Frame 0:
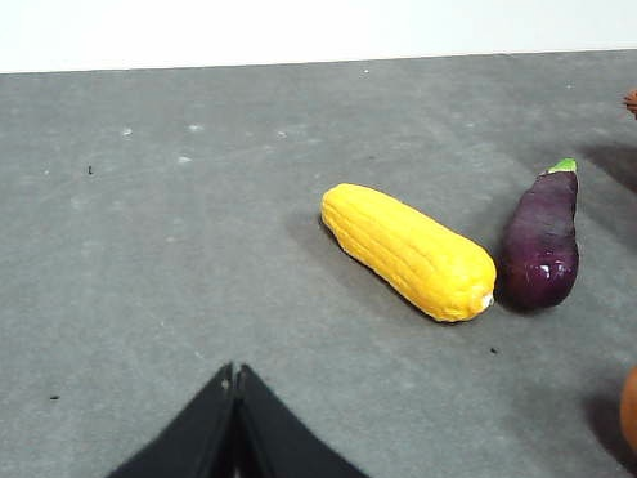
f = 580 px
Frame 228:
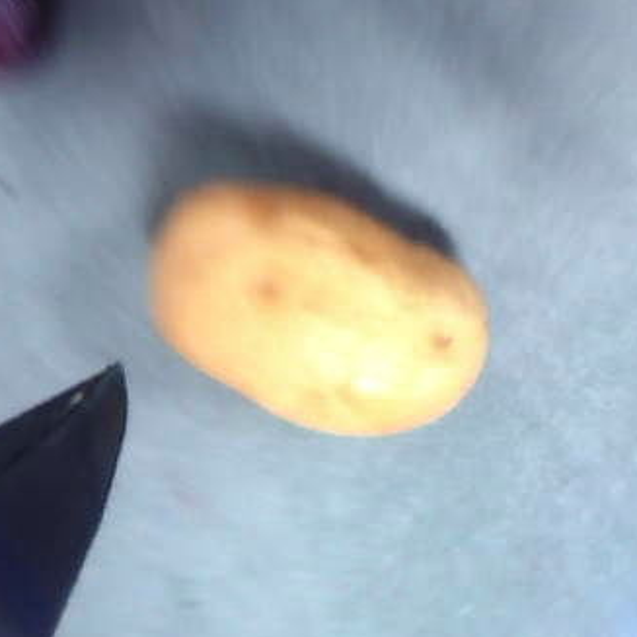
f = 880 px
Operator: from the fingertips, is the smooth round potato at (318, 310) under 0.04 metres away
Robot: no
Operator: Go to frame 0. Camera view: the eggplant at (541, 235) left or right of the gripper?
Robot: right
